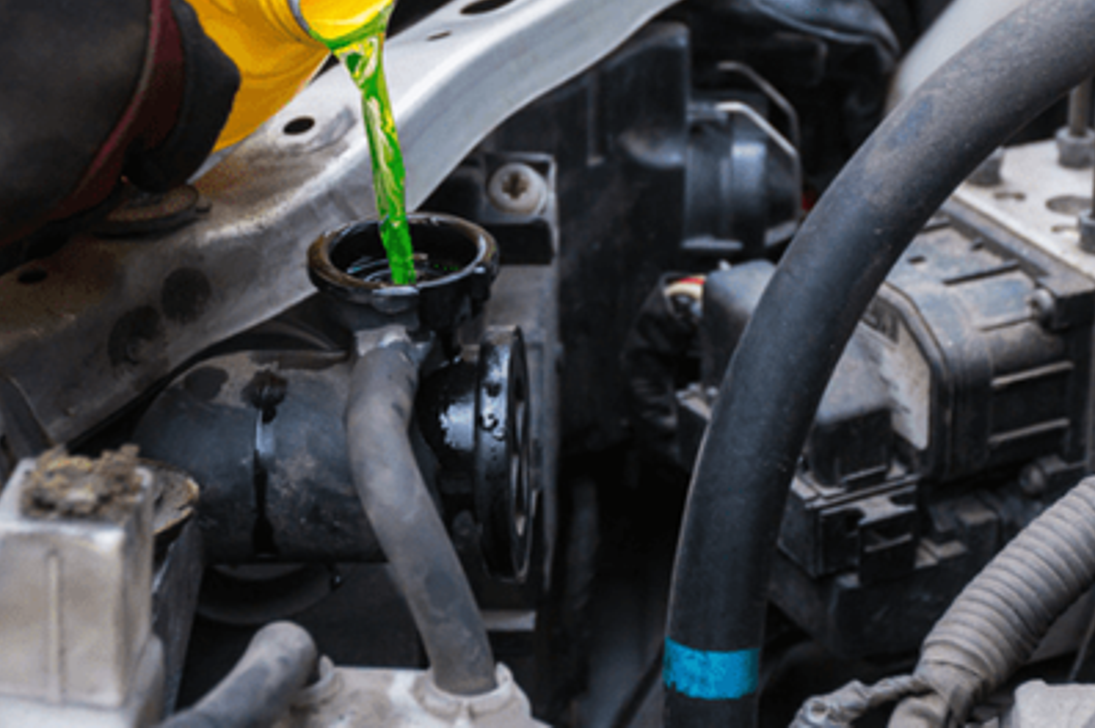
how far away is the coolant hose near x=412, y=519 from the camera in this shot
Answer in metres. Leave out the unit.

0.658

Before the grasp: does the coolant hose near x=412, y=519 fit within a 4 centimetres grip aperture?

Yes.

